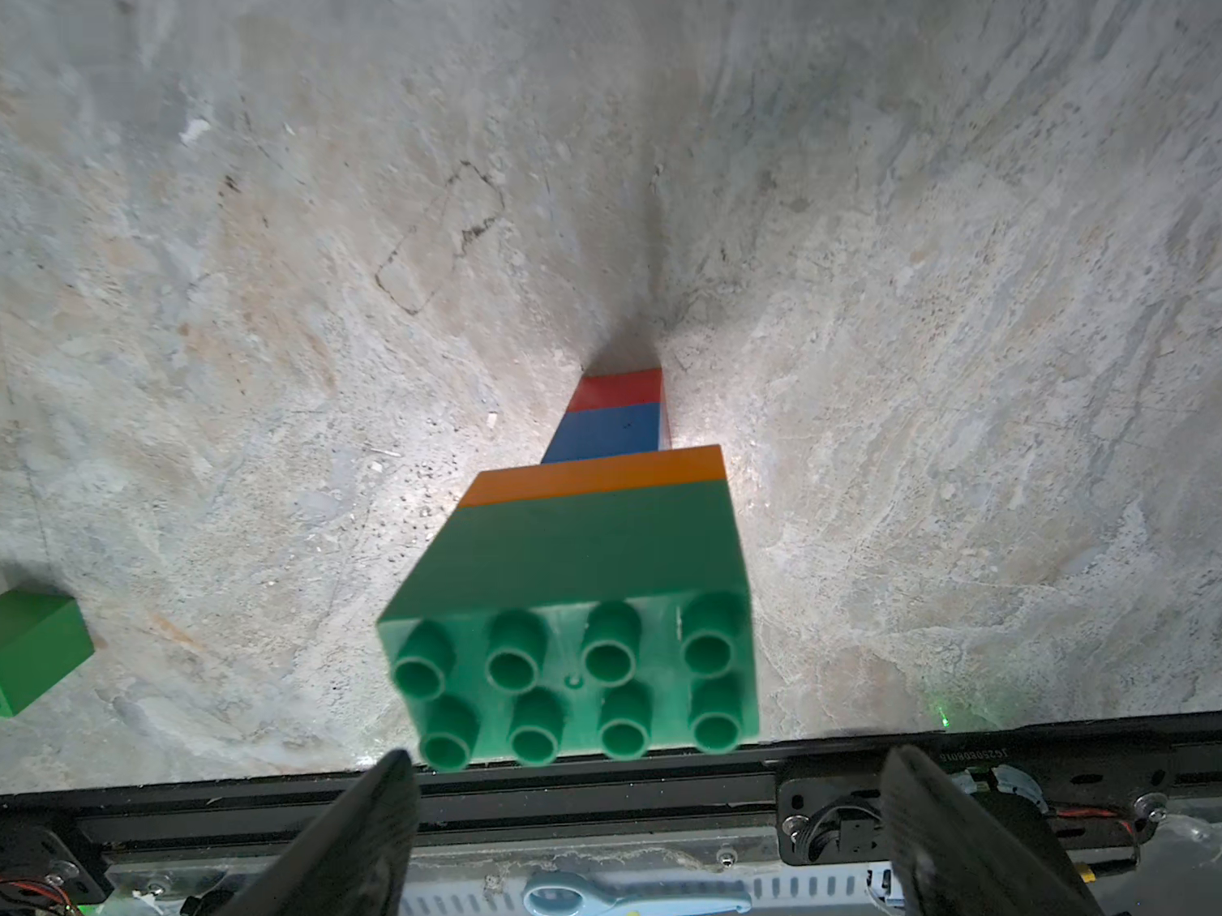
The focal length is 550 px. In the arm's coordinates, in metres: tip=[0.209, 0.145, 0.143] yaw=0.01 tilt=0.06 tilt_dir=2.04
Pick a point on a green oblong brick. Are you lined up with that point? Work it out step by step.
Green oblong brick: at (589, 580)
Where the gripper would land: (654, 457)
Gap right in the picture ~ -0.010 m
Gap up in the picture ~ 0.031 m (as if seen from straight overhead; perspective puts the point's pixel below the landing spot)
Picture right, in the arm's axes = (cos(yaw), sin(yaw)) = (cos(0.01), sin(0.01)) = (1.000, 0.010)
Picture up, in the arm's axes = (-sin(yaw), cos(yaw)) = (-0.010, 1.000)
Move = gap right * picture right + gap up * picture up = -0.010 * (1.000, 0.010) + 0.031 * (-0.010, 1.000) = (-0.010, 0.031) m
Target = tip + move = (0.209, 0.145) + (-0.010, 0.031) = (0.199, 0.176) m
Length of the move = sqrt((-0.010)**2 + 0.031**2) = 0.033 m
Lined up (within 0.02 m)? 0.033 >= 0.02, so no
